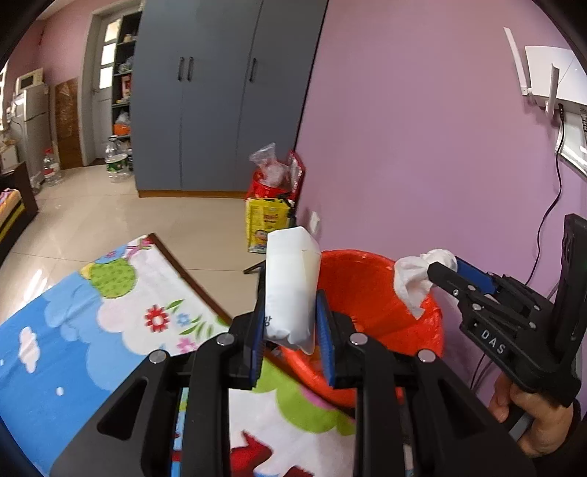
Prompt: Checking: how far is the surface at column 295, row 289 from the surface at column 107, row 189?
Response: about 2.255 meters

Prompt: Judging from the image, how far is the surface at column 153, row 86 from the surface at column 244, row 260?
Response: about 1.291 meters

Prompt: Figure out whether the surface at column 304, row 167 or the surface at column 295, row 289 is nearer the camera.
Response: the surface at column 295, row 289

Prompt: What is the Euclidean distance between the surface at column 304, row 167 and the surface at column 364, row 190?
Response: about 0.710 meters

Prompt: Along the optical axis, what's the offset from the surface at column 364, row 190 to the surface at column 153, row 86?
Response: about 0.307 meters

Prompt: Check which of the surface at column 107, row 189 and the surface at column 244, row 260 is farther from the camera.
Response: the surface at column 107, row 189

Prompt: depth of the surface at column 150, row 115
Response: about 1.107 meters

